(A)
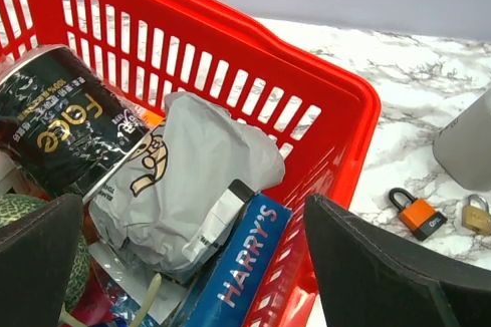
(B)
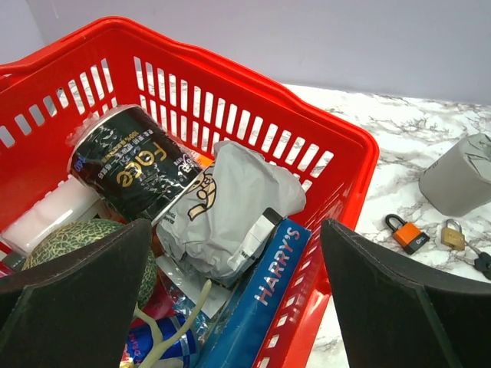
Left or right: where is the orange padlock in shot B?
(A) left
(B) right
B
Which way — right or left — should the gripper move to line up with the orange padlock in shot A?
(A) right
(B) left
A
